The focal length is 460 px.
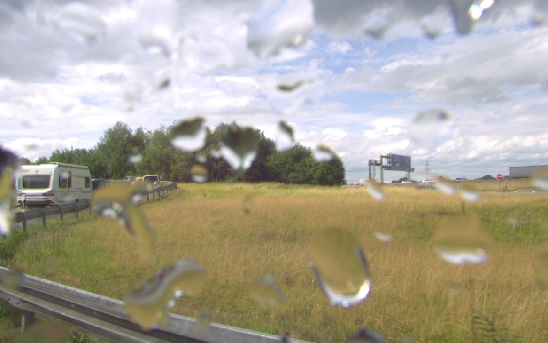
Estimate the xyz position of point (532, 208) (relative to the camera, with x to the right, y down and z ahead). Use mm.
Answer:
(14260, 2001, 26395)

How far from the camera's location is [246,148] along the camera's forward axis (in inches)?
3059

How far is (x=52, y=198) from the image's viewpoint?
24.3 metres

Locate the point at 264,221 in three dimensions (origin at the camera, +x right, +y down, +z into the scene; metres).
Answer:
(-0.44, 2.20, 20.86)

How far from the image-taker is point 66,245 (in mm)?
12117

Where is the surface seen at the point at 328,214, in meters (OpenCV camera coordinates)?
(2.80, 2.13, 24.03)

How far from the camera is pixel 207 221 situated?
19587 millimetres

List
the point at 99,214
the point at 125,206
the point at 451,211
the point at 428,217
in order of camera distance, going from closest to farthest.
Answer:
the point at 99,214 → the point at 428,217 → the point at 451,211 → the point at 125,206

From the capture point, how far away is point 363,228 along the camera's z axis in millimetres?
20293

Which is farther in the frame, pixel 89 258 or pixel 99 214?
pixel 99 214

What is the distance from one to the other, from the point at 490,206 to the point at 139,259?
2310 centimetres

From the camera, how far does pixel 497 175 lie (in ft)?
248

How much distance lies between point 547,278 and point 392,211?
1707 centimetres

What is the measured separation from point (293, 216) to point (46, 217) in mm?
10953

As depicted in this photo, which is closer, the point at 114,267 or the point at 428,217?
the point at 114,267

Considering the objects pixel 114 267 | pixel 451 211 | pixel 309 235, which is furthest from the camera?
pixel 451 211

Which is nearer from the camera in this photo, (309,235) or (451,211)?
(309,235)

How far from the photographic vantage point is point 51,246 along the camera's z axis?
35.6 ft

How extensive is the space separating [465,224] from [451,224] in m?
0.65

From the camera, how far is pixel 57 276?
818 centimetres

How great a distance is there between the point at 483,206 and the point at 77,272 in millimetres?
24940

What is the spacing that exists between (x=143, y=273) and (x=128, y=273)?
0.31 metres

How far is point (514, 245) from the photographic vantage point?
1708 centimetres
